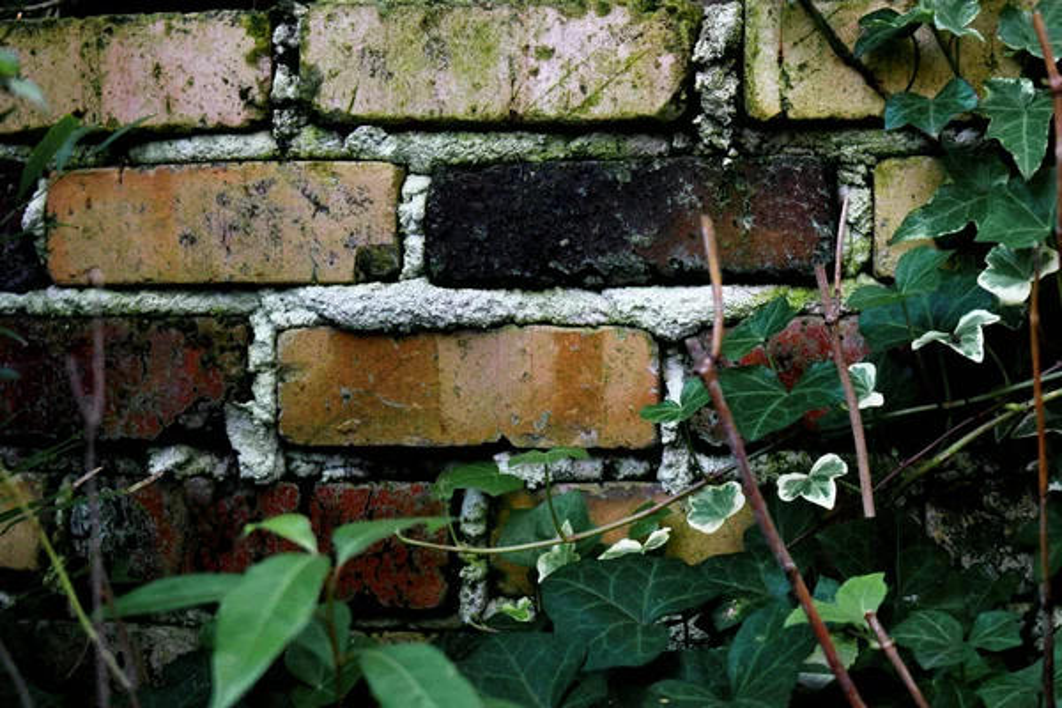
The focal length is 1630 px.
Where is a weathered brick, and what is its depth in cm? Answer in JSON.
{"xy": [623, 222], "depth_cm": 90.2}
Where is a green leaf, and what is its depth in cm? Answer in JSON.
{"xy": [622, 606], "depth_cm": 83.2}
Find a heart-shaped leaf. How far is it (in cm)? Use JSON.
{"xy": [1018, 119], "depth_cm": 84.8}
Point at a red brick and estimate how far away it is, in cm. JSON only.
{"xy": [469, 388], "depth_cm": 91.8}
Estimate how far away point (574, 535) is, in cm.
88.1
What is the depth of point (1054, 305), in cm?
87.4
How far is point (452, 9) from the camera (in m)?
0.914
